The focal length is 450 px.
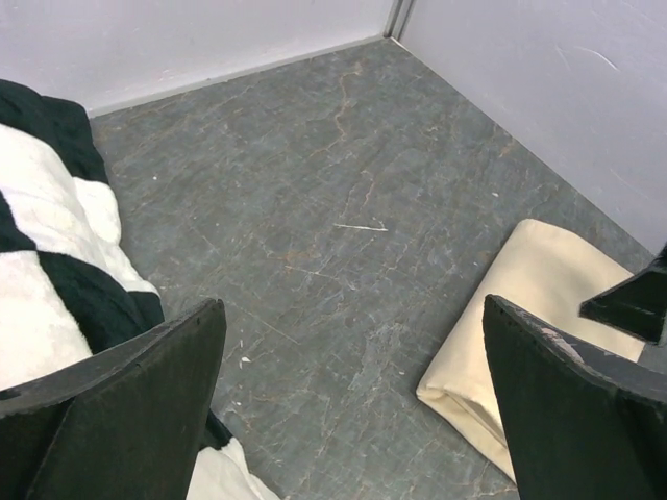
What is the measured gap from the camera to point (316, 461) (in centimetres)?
39.8

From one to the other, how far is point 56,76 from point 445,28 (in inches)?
24.39

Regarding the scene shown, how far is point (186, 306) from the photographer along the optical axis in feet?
1.497

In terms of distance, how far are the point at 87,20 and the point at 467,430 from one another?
602 mm

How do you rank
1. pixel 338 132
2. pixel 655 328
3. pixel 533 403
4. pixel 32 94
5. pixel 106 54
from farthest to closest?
pixel 338 132 > pixel 106 54 > pixel 32 94 > pixel 655 328 > pixel 533 403

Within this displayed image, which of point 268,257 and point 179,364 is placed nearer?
point 179,364

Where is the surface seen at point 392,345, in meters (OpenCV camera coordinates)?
(0.064, 0.102, 0.479)

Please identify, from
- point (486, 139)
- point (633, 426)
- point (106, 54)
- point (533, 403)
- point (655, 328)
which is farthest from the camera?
point (486, 139)

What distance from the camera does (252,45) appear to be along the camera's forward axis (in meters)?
0.690

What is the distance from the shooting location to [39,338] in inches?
9.24

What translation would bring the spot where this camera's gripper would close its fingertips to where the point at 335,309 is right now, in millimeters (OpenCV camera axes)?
(-4, 46, 340)

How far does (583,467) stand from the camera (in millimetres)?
80

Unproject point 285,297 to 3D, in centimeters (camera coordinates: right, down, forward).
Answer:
(-5.1, 5.1, 48.6)

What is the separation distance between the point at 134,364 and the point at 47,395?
1.8cm

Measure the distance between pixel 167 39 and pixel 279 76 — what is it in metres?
0.173

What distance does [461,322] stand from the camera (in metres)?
0.472

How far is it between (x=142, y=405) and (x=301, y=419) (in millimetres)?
347

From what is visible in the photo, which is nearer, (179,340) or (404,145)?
(179,340)

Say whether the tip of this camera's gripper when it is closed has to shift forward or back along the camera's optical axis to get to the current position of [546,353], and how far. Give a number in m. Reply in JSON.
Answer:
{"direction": "back", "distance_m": 0.054}

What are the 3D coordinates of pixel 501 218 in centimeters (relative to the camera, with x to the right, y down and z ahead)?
(24.1, -4.5, 63.1)

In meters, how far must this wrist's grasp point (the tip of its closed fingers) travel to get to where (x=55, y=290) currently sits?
0.200

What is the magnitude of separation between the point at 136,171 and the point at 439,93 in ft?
1.683

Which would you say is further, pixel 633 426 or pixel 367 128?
pixel 367 128

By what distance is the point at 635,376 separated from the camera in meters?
0.078

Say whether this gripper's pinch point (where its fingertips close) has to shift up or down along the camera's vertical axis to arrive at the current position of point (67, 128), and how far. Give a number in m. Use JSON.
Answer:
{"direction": "up", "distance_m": 0.142}

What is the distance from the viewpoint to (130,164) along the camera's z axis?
54.4 cm

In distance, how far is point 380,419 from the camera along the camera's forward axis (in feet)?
1.415
